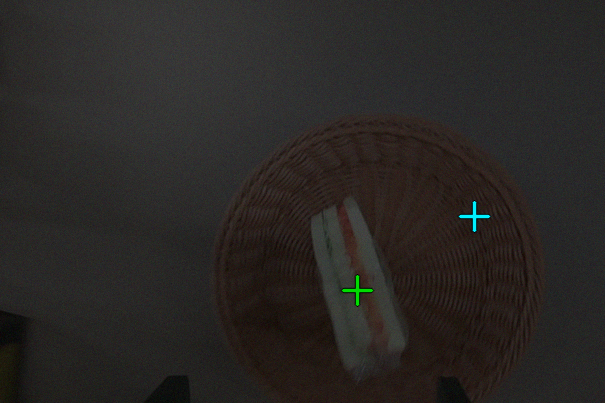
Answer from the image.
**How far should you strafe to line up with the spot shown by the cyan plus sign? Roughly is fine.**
right 13 cm

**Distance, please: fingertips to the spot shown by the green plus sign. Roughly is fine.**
17 cm

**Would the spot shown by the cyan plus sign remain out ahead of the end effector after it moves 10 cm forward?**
yes

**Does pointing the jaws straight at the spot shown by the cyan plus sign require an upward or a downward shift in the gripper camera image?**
up

